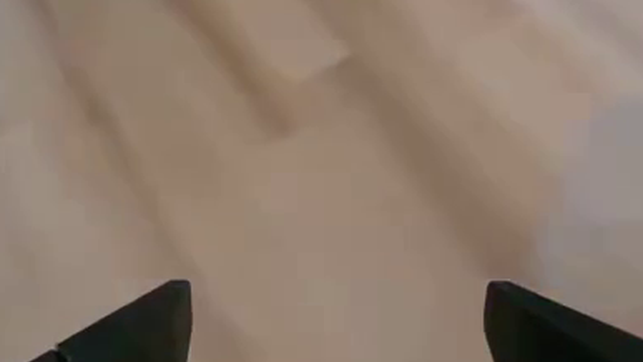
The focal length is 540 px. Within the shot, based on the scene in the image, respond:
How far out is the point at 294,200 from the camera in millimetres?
270

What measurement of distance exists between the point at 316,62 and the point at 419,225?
0.372 ft

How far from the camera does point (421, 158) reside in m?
0.277

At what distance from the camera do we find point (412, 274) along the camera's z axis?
0.248m

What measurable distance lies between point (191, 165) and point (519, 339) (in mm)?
218

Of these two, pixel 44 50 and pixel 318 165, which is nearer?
pixel 318 165

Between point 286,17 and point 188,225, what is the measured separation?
0.467ft

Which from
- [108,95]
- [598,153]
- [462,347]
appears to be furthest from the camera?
[108,95]

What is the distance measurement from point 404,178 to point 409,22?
103 mm

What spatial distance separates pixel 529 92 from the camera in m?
0.292

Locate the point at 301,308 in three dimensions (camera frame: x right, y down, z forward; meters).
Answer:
(-0.009, 0.058, 0.243)

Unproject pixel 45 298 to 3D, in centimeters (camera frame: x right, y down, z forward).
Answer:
(-13.4, 5.7, 25.4)

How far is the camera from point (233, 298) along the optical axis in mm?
247

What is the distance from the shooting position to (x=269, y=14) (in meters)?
0.331

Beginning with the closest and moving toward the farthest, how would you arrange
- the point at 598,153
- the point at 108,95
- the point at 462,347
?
the point at 462,347
the point at 598,153
the point at 108,95

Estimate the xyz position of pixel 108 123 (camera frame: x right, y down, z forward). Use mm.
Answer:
(-120, -32, 301)

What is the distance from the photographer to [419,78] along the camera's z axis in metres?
0.301

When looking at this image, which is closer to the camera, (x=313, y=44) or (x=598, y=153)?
(x=598, y=153)

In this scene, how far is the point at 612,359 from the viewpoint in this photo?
72mm

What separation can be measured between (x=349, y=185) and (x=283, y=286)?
6.1 centimetres

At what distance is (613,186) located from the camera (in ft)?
0.864

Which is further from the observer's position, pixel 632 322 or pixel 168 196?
pixel 168 196

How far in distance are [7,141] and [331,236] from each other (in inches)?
7.66
